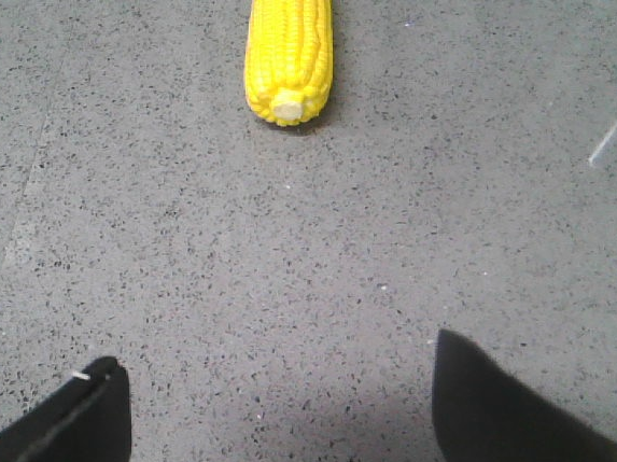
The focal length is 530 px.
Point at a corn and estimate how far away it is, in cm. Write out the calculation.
Position in the image: (289, 58)
Edges: (244, 63), (332, 63)
Span in the image = 332 - 244 = 88 px
Real span ≈ 5.0 cm
Depth = focal length * real span / span in the image = 530 * 5.0 / 88 = 30.1 cm
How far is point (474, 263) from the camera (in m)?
0.28
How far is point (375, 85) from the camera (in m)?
0.34
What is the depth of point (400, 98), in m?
0.33
